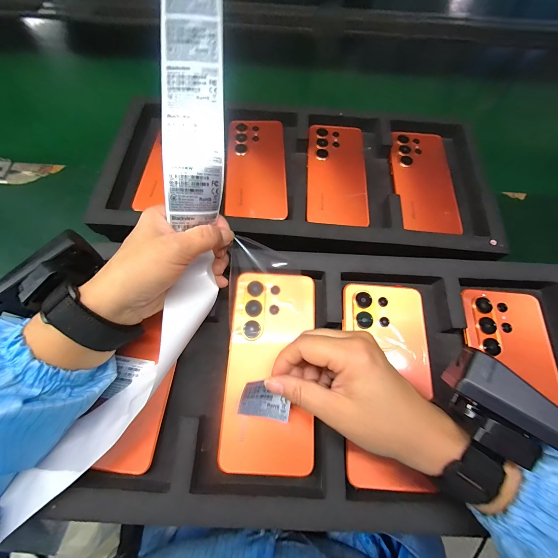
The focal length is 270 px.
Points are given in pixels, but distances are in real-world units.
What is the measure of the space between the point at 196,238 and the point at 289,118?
11.28 inches

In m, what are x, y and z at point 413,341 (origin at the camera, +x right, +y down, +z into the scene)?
(0.125, 0.059, 0.252)

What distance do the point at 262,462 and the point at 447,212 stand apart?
34.3 cm

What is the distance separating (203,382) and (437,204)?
343 mm

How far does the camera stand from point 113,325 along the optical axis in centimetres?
19.7

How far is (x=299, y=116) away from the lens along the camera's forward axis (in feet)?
1.271

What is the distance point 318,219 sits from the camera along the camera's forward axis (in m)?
0.328

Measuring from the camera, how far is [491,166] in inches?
66.88

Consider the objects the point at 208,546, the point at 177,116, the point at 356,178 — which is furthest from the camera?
the point at 356,178

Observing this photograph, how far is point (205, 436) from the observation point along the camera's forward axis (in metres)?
0.231

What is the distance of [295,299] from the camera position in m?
0.266

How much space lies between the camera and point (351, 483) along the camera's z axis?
0.213 m

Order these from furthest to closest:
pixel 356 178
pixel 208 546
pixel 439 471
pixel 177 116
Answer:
pixel 356 178, pixel 208 546, pixel 177 116, pixel 439 471

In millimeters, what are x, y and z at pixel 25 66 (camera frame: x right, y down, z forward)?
(-698, -586, 747)

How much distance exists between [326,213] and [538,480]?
0.912 ft

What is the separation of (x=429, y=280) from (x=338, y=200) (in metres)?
0.144

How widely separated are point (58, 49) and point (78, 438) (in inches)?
44.49

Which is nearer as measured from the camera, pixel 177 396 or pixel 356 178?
pixel 177 396

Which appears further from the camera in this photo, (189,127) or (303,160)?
(303,160)

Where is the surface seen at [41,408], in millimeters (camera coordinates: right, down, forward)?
(-146, 80, 167)

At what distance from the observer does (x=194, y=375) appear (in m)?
0.247

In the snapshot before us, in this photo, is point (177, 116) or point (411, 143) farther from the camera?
point (411, 143)

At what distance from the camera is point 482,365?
0.163 metres
